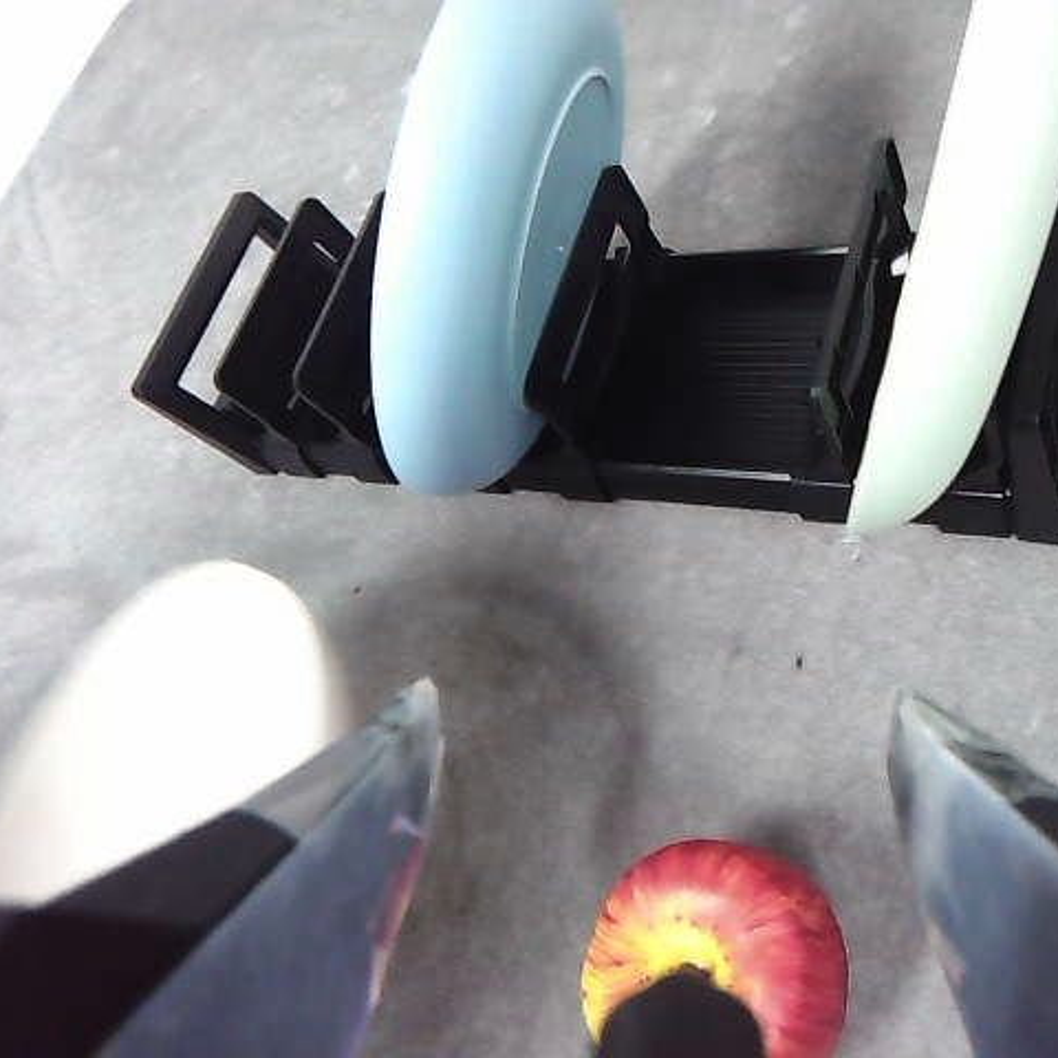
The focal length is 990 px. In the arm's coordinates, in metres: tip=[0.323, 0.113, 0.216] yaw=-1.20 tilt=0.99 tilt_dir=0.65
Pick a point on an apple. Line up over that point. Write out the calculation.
Apple: at (715, 946)
Spot straight below the gripper: (926, 959)
Offset right in the image ≈ -0.044 m
Offset up in the image ≈ -0.003 m
Image right, in the arm's axes = (cos(yaw), sin(yaw)) = (cos(-1.20), sin(-1.20)) = (0.362, -0.932)
Image up, in the arm's axes = (-sin(yaw), cos(yaw)) = (0.932, 0.362)
Move = offset right × image right + offset up × image up = -0.044 × (0.362, -0.932) + (-0.003) × (0.932, 0.362) = (-0.019, 0.040) m
Goal = tip + move = (0.323, 0.113) + (-0.019, 0.040) = (0.304, 0.153) m
Distance to move = √((-0.019)² + 0.040²) = 0.044 m
Lined up to begin with (within 0.02 m)? 0.044 ≥ 0.02, so no
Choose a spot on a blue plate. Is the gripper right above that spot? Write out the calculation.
Blue plate: at (494, 241)
Spot straight below the gripper: (926, 959)
Offset right in the image ≈ -0.072 m
Offset up in the image ≈ 0.171 m
Image right, in the arm's axes = (cos(yaw), sin(yaw)) = (cos(-1.20), sin(-1.20)) = (0.362, -0.932)
Image up, in the arm's axes = (-sin(yaw), cos(yaw)) = (0.932, 0.362)
Move = offset right × image right + offset up × image up = -0.072 × (0.362, -0.932) + 0.171 × (0.932, 0.362) = (0.133, 0.129) m
Goal = tip + move = (0.323, 0.113) + (0.133, 0.129) = (0.456, 0.242) m
Distance to move = √(0.133² + 0.129²) = 0.185 m
Lined up (within 0.02 m)? 0.185 ≥ 0.02, so no
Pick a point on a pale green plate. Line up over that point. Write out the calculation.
Pale green plate: at (979, 241)
Spot straight below the gripper: (926, 959)
Offset right in the image ≈ 0.054 m
Offset up in the image ≈ 0.108 m
Image right, in the arm's axes = (cos(yaw), sin(yaw)) = (cos(-1.20), sin(-1.20)) = (0.362, -0.932)
Image up, in the arm's axes = (-sin(yaw), cos(yaw)) = (0.932, 0.362)
Move = offset right × image right + offset up × image up = 0.054 × (0.362, -0.932) + 0.108 × (0.932, 0.362) = (0.120, -0.011) m
Goal = tip + move = (0.323, 0.113) + (0.120, -0.011) = (0.443, 0.102) m
Distance to move = √(0.120² + (-0.011)²) = 0.121 m
Lined up to begin with (within 0.02 m)? 0.121 ≥ 0.02, so no
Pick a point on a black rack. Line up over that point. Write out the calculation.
Black rack: at (671, 378)
Spot straight below the gripper: (926, 959)
Offset right in the image ≈ -0.073 m
Offset up in the image ≈ 0.230 m
Image right, in the arm's axes = (cos(yaw), sin(yaw)) = (cos(-1.20), sin(-1.20)) = (0.362, -0.932)
Image up, in the arm's axes = (-sin(yaw), cos(yaw)) = (0.932, 0.362)
Move = offset right × image right + offset up × image up = -0.073 × (0.362, -0.932) + 0.230 × (0.932, 0.362) = (0.188, 0.151) m
Goal = tip + move = (0.323, 0.113) + (0.188, 0.151) = (0.511, 0.264) m
Distance to move = √(0.188² + 0.151²) = 0.241 m
Lined up to begin with (within 0.02 m)? 0.241 ≥ 0.02, so no
